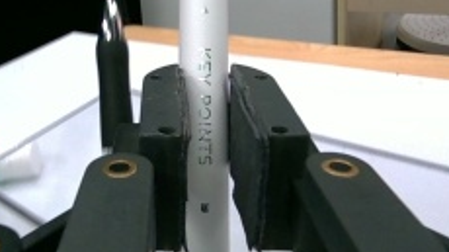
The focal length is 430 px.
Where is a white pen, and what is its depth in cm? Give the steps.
Location: (202, 94)
Opposite edges: (182, 74), (227, 74)
Size in pixels = 227 − 182 = 45 px
Actual size ≈ 1.1 cm
Depth = focal length × actual size ÷ size in pixels = 430 × 1.1 ÷ 45 = 10.5 cm
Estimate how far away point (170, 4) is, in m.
1.630
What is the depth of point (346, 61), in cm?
42.4
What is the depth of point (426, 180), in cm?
23.0
